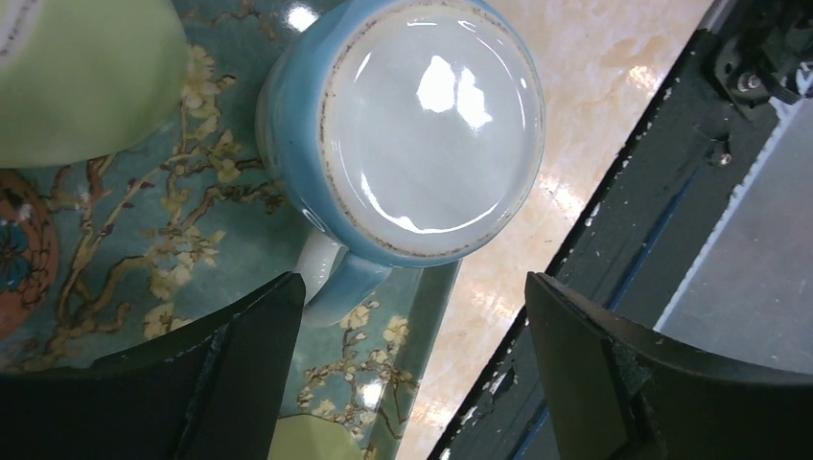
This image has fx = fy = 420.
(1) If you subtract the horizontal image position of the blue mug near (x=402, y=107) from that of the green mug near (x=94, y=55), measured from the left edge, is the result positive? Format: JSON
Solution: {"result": "no"}
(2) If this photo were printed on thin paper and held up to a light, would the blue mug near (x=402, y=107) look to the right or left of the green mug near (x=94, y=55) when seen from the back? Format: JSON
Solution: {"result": "left"}
